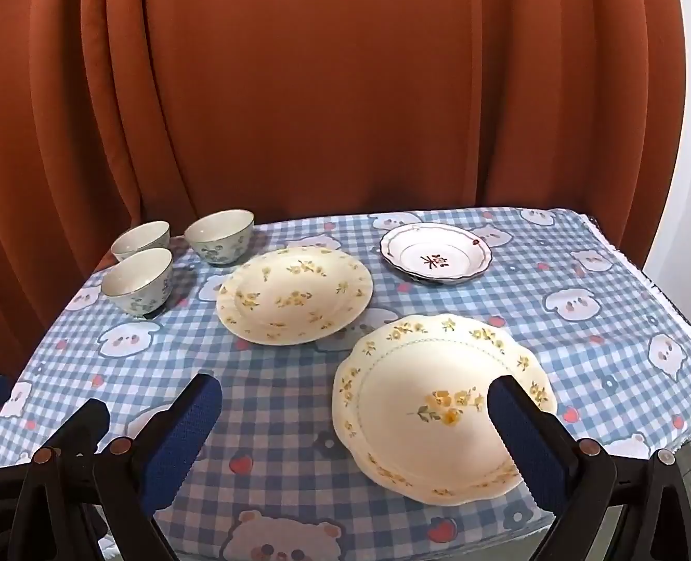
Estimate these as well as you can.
What distance is there between the spot at column 342, row 351 and the spot at column 413, row 296? Measure in centimeters. Round it. Reply in plain English.
approx 14cm
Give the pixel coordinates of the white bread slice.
I can't find the white bread slice in this picture.
Out of the rust-orange curtain located at column 356, row 87 and the spot at column 231, row 329, which is closer in? Reply in plain English.
Going with the spot at column 231, row 329.
Which is farther away in this picture, the spot at column 128, row 306 or the spot at column 392, row 272? Reply in plain English.
It's the spot at column 392, row 272.
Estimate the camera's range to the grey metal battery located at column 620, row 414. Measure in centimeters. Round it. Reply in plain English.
There isn't a grey metal battery in this view.
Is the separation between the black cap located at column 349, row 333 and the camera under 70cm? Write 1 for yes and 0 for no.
I don't see the black cap anywhere in the frame.
At which pixel can you see a scalloped yellow-flower plate, and how far away, in centimeters?
column 440, row 403, 29cm
